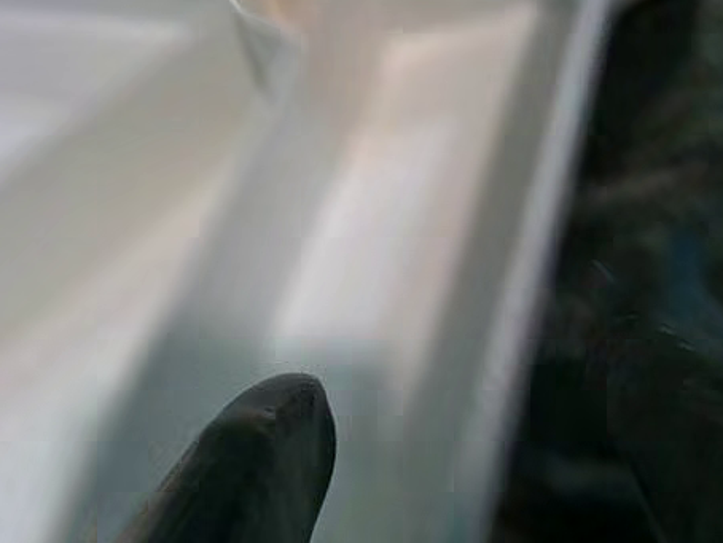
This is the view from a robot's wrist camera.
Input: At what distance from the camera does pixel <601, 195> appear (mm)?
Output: 166
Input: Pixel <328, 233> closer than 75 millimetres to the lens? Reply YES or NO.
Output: NO.
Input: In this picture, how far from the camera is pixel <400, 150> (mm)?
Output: 170
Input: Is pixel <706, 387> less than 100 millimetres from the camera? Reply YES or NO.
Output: YES.
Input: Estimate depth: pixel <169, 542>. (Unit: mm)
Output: 60
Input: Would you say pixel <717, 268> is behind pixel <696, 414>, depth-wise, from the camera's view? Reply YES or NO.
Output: YES.
